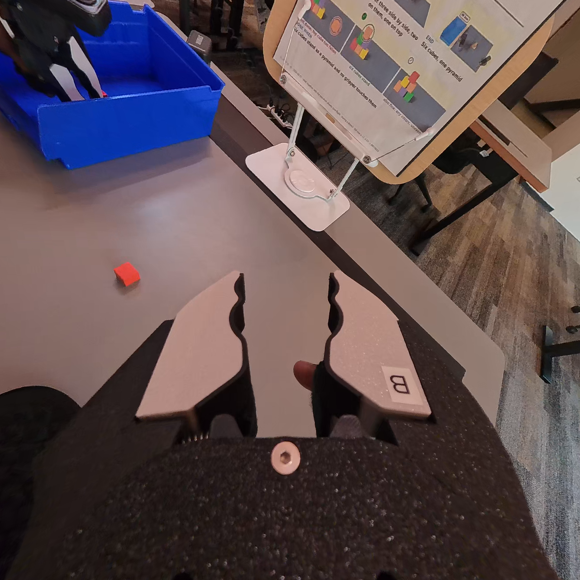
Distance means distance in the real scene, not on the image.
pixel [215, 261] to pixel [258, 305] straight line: 0.100m.
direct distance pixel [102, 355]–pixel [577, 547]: 2.353m.
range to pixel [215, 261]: 0.394m.
